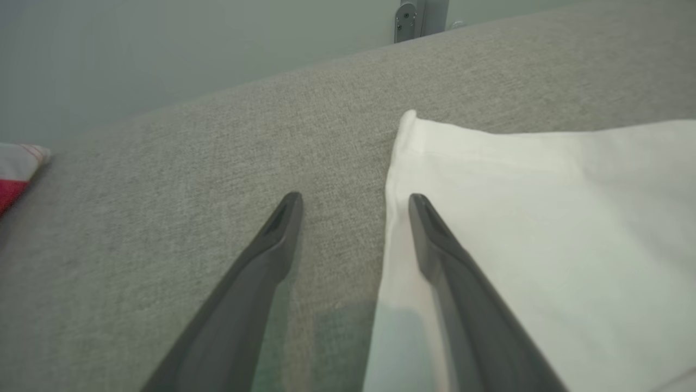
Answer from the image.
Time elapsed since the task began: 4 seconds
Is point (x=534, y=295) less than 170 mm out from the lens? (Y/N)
Y
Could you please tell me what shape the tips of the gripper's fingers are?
The fingertips are narrow and rounded.
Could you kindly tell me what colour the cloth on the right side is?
White
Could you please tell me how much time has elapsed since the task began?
4 seconds have elapsed since the task began.
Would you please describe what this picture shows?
A gripper with two dark fingers is held over a grey fabric-like surface with a white cloth on the right and part of a red and white item at the left edge.
